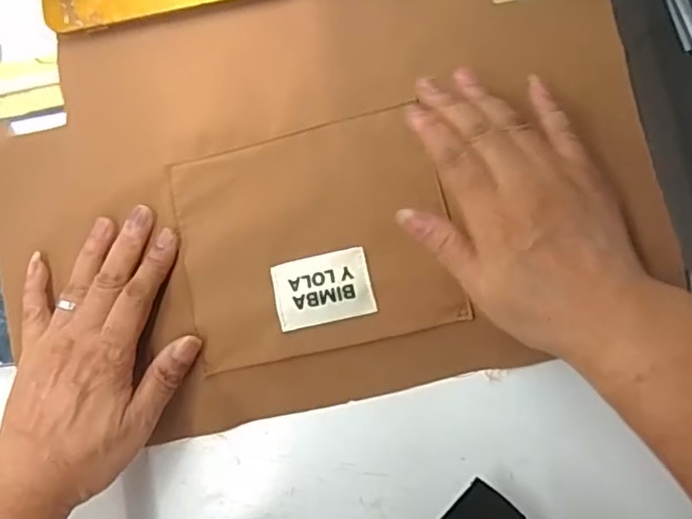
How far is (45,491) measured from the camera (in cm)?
32.3

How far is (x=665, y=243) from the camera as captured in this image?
348 mm

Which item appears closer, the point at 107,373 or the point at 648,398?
the point at 648,398

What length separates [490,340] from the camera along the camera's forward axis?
1.203ft

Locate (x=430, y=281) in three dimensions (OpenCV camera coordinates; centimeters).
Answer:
(5.0, 1.3, 35.9)

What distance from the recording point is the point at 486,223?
306 millimetres

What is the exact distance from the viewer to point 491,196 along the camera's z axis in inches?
11.96

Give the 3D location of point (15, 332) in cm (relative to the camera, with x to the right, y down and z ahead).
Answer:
(-21.1, 4.6, 38.6)

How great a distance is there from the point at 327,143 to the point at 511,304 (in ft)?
0.48

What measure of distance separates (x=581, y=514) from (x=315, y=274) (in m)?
0.21

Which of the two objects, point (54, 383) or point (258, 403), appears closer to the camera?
point (54, 383)

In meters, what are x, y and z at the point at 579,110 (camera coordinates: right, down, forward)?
(0.140, -0.089, 0.359)

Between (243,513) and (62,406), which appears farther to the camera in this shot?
(243,513)

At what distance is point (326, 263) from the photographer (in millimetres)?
368

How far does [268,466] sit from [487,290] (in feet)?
0.59

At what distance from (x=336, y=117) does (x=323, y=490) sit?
0.761ft

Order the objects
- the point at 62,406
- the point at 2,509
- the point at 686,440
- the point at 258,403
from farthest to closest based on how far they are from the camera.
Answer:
the point at 258,403
the point at 62,406
the point at 2,509
the point at 686,440

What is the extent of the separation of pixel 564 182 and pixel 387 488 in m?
0.21

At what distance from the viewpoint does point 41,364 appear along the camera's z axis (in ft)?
1.18

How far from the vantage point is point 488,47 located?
36.6 cm

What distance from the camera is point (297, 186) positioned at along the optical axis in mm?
370

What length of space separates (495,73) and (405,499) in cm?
26.6

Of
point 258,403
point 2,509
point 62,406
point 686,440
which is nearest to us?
point 686,440
